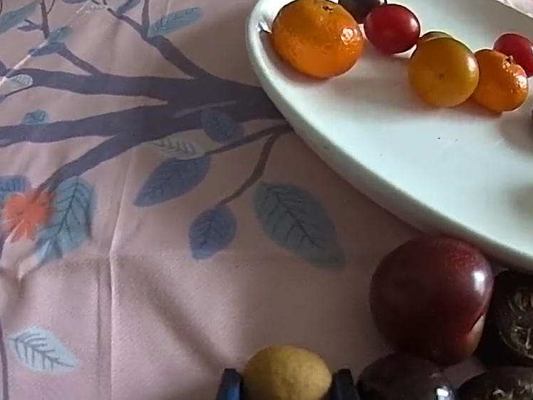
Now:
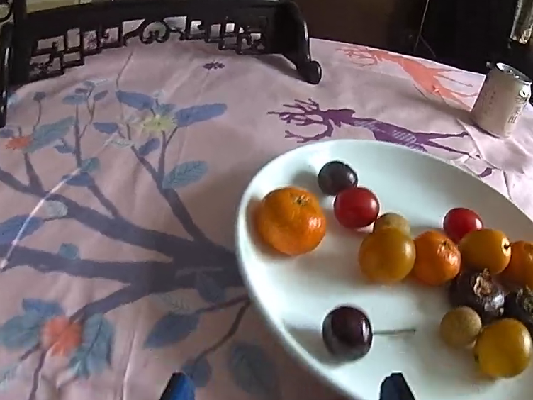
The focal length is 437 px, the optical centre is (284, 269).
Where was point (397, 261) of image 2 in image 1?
[461, 74]
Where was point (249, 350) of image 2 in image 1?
[286, 192]
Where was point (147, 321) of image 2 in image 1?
[139, 173]
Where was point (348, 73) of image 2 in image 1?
out of view
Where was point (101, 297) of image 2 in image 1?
[76, 157]
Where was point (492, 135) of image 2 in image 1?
out of view
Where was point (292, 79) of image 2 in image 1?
out of view
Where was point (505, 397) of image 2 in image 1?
out of view
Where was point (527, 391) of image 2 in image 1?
out of view
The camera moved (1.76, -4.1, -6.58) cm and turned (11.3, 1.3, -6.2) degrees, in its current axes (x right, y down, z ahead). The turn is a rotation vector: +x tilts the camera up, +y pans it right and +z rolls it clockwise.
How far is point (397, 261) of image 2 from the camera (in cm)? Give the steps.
Match in image 1: (461, 74)
Lens distortion: too large to triangulate
Estimated depth ~ 26.3 cm
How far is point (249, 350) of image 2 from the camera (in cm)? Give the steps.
Match in image 1: (286, 192)
Lens distortion: small
With the camera's turn undone = (286, 192) rotated by (-11.3, -1.3, 6.2) degrees = (280, 279)
Parallax in y = 279 - 350 = -71 px
Pixels from centre = 279 - 269 = 10 px
Depth = (focal length * move down - pixels from centre * move ahead) / parallax = (437 * (-4.1) - 10 * (-6.58)) / (-71) = (-1791.7 - (-65.8)) / (-71) = -1725.9 / (-71) = 24.3 cm
